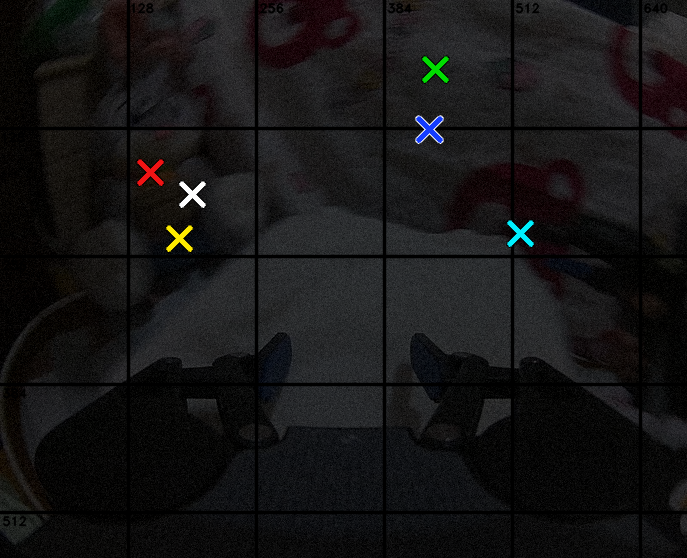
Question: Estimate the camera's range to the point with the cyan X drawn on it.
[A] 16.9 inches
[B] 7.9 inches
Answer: A

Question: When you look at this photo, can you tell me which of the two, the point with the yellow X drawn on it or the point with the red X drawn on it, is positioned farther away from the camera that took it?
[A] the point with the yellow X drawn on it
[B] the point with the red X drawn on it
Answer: A

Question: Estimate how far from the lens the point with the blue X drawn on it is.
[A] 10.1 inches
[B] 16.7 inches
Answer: B

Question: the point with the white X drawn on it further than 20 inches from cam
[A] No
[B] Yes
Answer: A

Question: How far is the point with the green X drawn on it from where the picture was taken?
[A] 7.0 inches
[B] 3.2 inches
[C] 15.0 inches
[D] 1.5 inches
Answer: C

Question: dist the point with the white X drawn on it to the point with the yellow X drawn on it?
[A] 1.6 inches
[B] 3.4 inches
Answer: B

